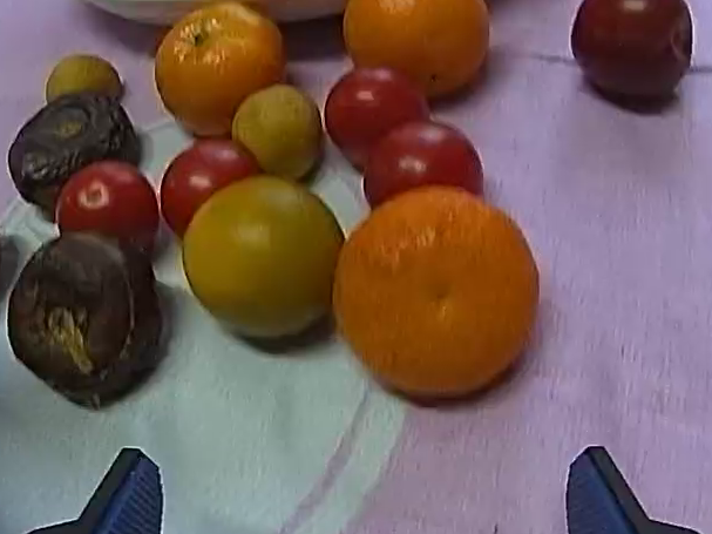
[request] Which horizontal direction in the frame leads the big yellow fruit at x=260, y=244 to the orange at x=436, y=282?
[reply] right
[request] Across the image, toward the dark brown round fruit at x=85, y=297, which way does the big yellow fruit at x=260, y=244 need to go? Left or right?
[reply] left
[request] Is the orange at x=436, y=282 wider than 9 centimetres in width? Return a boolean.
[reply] false
